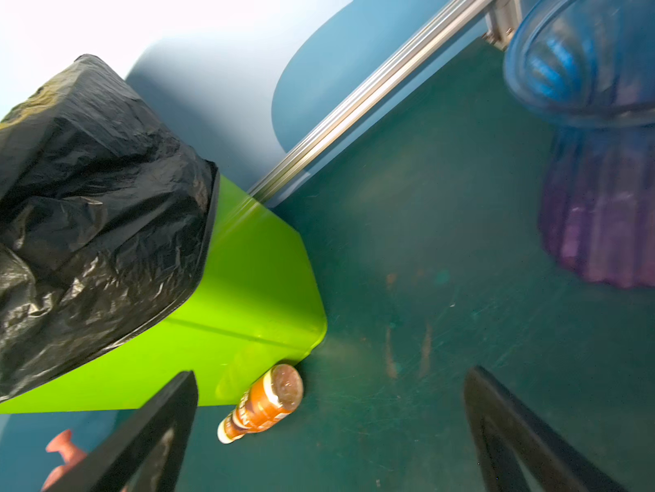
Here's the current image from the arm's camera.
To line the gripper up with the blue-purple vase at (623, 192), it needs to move 17.9 cm right.
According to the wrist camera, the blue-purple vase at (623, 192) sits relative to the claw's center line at 3.1 cm up.
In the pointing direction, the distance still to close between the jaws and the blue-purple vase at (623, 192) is 8.9 cm.
